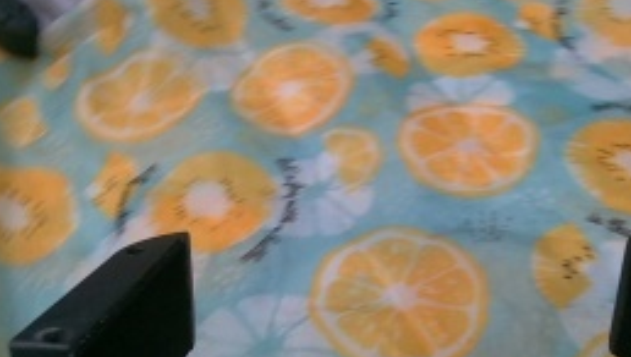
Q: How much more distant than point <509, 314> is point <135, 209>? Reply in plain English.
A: About 5.0 cm further away.
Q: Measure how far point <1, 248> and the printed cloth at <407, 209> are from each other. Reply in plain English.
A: I get 14.9 cm.
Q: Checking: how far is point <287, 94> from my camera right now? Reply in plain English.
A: 22.4 cm or so.
